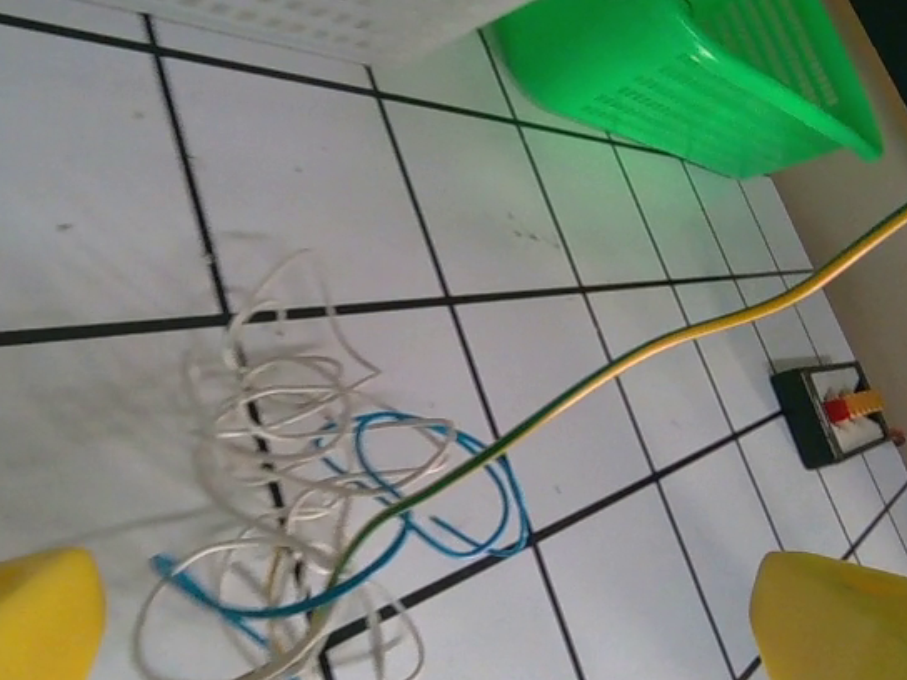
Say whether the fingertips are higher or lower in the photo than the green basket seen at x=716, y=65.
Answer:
lower
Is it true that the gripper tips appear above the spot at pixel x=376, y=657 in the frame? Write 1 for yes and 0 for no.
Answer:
1
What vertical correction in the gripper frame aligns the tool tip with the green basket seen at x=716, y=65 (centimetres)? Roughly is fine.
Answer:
up 5 centimetres
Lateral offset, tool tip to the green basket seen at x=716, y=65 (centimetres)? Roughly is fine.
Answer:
right 14 centimetres
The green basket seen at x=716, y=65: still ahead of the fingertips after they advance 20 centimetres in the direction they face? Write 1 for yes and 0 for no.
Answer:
1
